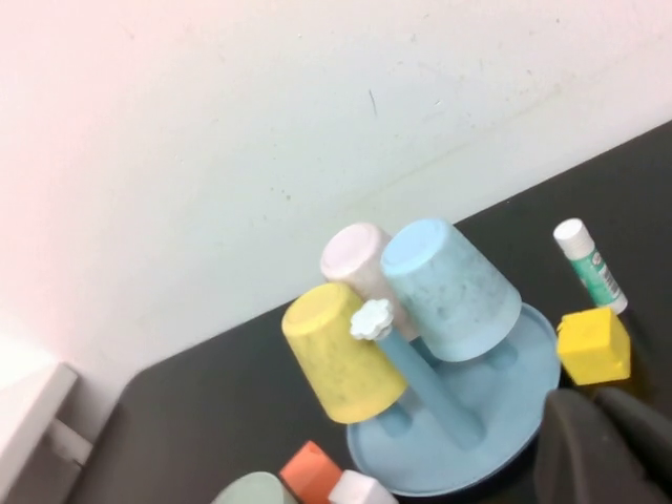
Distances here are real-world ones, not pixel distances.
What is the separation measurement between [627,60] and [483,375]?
0.936 feet

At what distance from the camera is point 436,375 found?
1.321 feet

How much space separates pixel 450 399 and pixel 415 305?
6.5 cm

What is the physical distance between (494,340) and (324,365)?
108mm

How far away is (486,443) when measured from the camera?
0.414 metres

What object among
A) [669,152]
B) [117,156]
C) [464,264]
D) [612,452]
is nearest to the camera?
[612,452]

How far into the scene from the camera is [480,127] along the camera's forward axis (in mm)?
573

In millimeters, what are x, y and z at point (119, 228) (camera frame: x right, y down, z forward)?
(-237, -36, 724)

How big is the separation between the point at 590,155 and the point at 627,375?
0.252 meters

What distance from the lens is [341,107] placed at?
0.582 metres

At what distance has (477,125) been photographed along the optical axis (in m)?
0.572

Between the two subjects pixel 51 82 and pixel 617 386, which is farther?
pixel 51 82

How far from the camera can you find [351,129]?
23.40 inches

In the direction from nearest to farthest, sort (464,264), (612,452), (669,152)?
(612,452), (464,264), (669,152)

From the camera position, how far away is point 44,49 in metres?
0.595

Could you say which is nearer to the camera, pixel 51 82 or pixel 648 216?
pixel 648 216

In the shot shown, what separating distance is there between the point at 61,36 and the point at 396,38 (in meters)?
0.305

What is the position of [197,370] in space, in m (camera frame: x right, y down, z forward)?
(-0.154, 0.131, 0.754)

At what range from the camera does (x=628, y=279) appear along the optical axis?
44.6 centimetres

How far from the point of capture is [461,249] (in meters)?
0.391

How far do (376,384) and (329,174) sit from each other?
279mm

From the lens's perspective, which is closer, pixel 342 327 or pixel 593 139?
pixel 342 327

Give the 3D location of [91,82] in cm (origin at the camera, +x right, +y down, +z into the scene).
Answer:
(-22.4, -16.9, 60.9)
